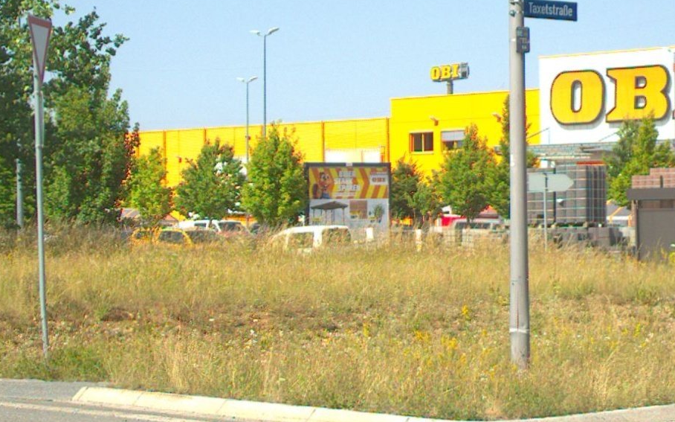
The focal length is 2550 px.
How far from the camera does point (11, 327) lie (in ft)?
96.0

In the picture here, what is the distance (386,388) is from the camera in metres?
18.2

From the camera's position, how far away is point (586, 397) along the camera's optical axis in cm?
1800

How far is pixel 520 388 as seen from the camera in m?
17.9

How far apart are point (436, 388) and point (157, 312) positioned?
12418mm

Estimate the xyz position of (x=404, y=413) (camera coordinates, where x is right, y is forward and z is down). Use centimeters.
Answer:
(45, 1720, 136)

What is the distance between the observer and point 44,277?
100 ft

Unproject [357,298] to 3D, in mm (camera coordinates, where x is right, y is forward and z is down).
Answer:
(250, 31766, 1082)

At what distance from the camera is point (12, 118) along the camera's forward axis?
143 feet

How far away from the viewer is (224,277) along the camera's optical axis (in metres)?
31.7

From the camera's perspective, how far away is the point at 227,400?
735 inches

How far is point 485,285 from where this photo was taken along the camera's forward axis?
33.2m

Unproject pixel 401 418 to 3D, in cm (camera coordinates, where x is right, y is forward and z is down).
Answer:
(43, 1704, 138)
